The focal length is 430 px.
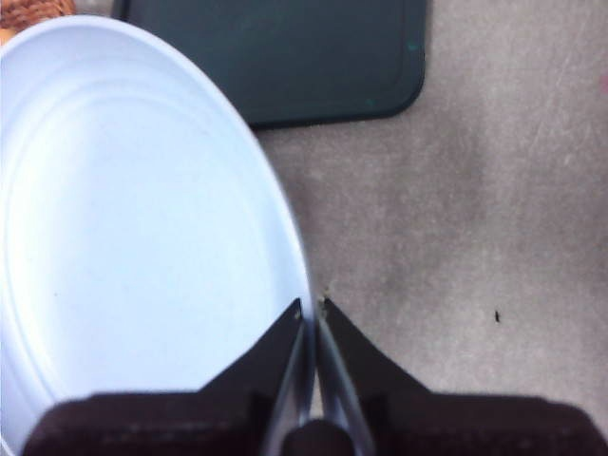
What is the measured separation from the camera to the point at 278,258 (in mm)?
149

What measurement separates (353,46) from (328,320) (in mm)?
218

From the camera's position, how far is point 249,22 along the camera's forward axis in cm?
31.4

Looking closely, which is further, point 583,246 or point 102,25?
point 583,246

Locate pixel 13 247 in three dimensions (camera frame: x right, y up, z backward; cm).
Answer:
(-13.7, -1.0, -19.8)

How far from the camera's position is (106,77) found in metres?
0.159

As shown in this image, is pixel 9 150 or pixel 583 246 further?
pixel 583 246

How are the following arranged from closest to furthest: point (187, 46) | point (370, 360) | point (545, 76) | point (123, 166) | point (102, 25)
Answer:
point (370, 360) → point (102, 25) → point (123, 166) → point (545, 76) → point (187, 46)

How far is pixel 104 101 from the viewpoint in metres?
0.166

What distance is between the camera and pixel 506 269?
22.4cm

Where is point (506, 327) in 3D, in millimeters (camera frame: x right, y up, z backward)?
(99, -51, -219)

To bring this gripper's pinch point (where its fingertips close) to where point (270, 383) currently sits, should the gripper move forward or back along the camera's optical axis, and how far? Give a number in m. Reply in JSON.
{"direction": "back", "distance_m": 0.041}

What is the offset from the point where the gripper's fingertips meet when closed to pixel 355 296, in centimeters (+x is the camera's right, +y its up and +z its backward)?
(2.5, -1.2, -12.9)

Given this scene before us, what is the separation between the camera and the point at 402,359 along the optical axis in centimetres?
23.5

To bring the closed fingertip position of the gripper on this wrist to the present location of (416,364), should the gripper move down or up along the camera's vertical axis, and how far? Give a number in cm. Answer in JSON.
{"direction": "down", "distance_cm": 4.5}

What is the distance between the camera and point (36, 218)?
193 millimetres

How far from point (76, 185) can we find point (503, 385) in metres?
0.220

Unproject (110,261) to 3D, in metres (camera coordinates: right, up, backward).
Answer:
(-0.086, -0.015, -0.183)

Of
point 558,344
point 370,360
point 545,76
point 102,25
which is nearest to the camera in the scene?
point 370,360

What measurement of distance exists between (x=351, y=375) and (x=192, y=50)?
1.031ft

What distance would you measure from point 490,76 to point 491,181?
62 mm

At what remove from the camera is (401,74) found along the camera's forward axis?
0.853ft

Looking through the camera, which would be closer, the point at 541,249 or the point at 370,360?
the point at 370,360

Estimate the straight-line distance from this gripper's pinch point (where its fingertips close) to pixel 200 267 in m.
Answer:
0.063

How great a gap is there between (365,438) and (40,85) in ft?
0.571

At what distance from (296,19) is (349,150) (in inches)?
4.14

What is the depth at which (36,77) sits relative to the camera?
0.164m
